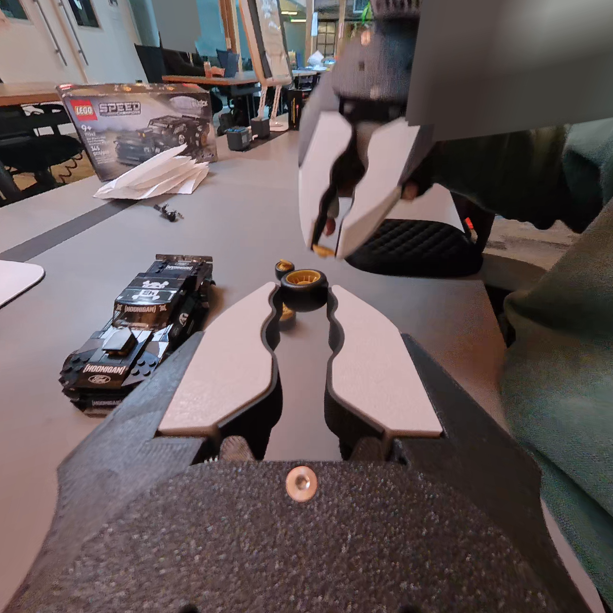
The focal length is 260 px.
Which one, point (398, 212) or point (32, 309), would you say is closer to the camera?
point (32, 309)

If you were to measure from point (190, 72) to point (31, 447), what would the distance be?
12.368 feet

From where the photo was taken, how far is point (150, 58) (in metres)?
2.839

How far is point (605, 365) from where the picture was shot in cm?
15.6

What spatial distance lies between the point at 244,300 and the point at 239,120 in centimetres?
467.5

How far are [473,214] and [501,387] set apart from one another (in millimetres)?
932

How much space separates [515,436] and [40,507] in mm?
306

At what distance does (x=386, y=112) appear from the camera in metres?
0.169

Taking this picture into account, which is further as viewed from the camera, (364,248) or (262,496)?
(364,248)

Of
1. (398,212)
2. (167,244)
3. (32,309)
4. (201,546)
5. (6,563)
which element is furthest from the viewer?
(398,212)

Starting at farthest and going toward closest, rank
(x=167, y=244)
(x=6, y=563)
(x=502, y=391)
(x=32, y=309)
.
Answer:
(x=167, y=244)
(x=32, y=309)
(x=502, y=391)
(x=6, y=563)

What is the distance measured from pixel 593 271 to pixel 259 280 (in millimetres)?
287

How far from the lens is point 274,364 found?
8.0 centimetres

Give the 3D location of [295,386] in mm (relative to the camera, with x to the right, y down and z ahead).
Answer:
(-9, 65, 210)

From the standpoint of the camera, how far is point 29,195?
188.3 centimetres

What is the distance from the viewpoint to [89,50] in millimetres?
3896

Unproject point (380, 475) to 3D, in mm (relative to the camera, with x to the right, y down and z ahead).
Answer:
(15, 33, 50)

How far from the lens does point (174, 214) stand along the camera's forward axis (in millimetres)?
415

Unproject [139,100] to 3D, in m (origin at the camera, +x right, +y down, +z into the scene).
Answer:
(-0.321, -0.395, 0.494)

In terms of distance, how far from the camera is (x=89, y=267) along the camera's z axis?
0.319 m

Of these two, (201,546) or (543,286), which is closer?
(201,546)

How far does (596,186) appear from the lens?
0.248 m

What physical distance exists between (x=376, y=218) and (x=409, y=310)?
0.493 feet
